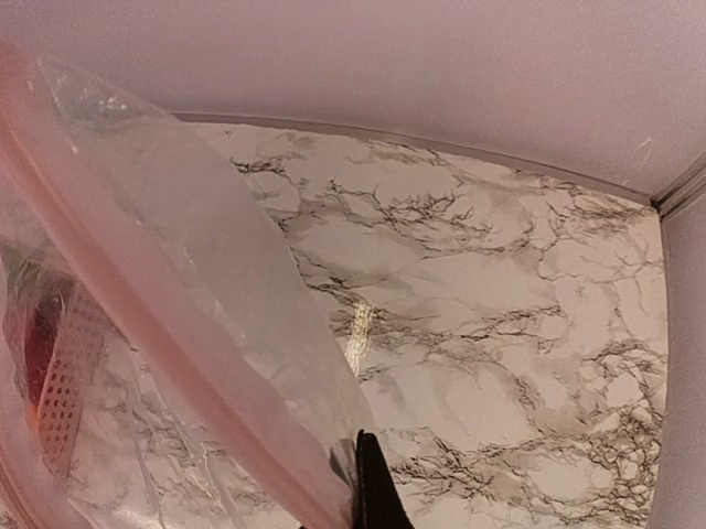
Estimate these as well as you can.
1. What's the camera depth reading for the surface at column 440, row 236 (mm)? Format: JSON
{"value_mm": 417}
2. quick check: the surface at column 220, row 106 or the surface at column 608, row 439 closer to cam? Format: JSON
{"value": "surface at column 608, row 439"}
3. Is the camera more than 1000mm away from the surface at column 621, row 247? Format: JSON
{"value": false}
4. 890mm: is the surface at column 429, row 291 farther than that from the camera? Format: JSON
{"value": false}
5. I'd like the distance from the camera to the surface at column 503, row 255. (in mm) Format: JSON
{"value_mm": 406}
